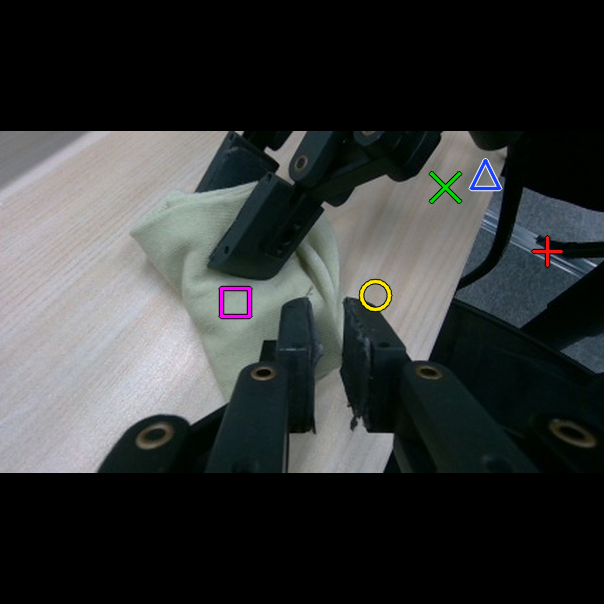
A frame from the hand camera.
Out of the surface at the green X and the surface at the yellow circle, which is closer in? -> The surface at the yellow circle
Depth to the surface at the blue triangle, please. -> 19.8 centimetres
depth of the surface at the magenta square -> 10.6 centimetres
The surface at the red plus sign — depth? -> 100.5 centimetres
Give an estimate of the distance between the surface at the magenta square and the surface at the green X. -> 15.2 centimetres
